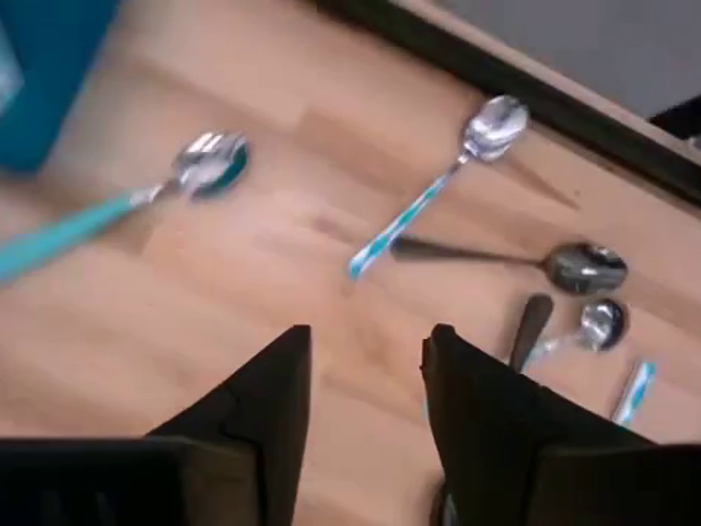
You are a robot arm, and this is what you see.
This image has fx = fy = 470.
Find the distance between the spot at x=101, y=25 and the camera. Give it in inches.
10.8in
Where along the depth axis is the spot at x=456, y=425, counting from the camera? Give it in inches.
3.4in
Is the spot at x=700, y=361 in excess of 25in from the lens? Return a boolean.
false
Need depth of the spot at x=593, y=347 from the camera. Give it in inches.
14.2in
